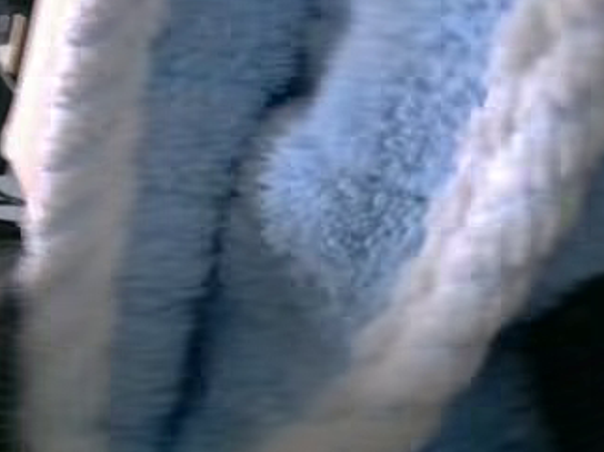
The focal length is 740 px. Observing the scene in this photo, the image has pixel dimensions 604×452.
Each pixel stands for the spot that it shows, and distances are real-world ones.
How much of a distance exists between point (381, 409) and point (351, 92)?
1.28 inches

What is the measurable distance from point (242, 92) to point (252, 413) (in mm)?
35

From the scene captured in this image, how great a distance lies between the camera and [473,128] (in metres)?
0.07

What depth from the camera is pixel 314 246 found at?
76 millimetres

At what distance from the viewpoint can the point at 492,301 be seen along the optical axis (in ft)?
0.22

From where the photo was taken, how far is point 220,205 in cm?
8.1

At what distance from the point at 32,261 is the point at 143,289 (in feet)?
0.04

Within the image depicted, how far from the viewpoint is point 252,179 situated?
0.08 meters

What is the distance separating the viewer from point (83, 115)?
7.4cm

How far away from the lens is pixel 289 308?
76 mm

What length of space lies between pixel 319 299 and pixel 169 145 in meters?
0.02

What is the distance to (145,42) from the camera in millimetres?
77

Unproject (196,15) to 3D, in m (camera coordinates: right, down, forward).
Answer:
(-0.012, -0.023, 0.079)

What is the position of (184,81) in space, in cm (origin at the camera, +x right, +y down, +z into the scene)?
(-1.3, -1.6, 7.9)

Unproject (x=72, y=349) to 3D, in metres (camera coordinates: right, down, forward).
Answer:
(-0.023, 0.012, 0.072)

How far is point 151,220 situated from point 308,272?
0.056 ft

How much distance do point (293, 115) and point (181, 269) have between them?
0.02m

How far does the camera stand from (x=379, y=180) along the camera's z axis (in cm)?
7.4
